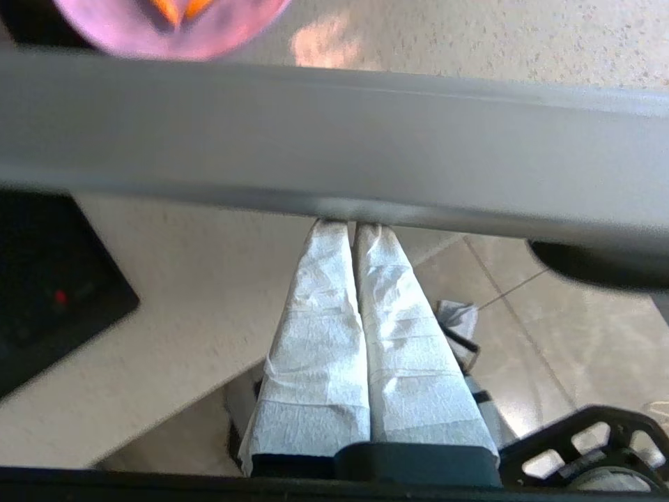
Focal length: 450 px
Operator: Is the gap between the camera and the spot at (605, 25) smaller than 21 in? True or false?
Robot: true
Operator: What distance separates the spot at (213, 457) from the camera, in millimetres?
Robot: approximately 1269 mm
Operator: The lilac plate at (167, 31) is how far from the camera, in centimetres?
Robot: approximately 31.2 cm
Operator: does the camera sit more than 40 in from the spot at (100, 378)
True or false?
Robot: false
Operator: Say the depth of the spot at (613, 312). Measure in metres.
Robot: approximately 1.184 m
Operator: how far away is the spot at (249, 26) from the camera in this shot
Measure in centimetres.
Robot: approximately 31.7 cm
